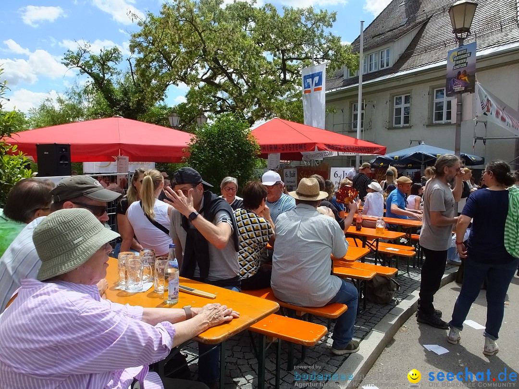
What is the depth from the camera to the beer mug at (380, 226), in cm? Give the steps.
Opposite edges: (381, 217), (379, 233)
Physical size across the line of sight ~ 26.3 cm
Apparent size = sqrt((381 - 379)**2 + (233 - 217)**2) = 16 px
Focal length ~ 350 px
Distance from the camera = focal length * physical size / apparent size = 350 * 26.3 / 16 = 575.3 cm
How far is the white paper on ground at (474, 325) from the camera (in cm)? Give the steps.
Opposite edges: (464, 320), (484, 329)
Physical size across the line of sight ~ 26.4 cm
Apparent size = sqrt((484 - 464)**2 + (329 - 320)**2) = 22 px
Distance from the camera = focal length * physical size / apparent size = 350 * 26.4 / 22 = 420.0 cm
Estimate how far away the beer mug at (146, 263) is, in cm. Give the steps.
Opposite edges: (146, 248), (150, 282)
Physical size across the line of sight ~ 28.4 cm
Apparent size = sqrt((150 - 146)**2 + (282 - 248)**2) = 34 px
Distance from the camera = focal length * physical size / apparent size = 350 * 28.4 / 34 = 292.4 cm
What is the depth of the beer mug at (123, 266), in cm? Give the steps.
Opposite edges: (129, 251), (118, 285)
Physical size across the line of sight ~ 28.7 cm
Apparent size = sqrt((129 - 118)**2 + (285 - 251)**2) = 36 px
Distance from the camera = focal length * physical size / apparent size = 350 * 28.7 / 36 = 279.0 cm
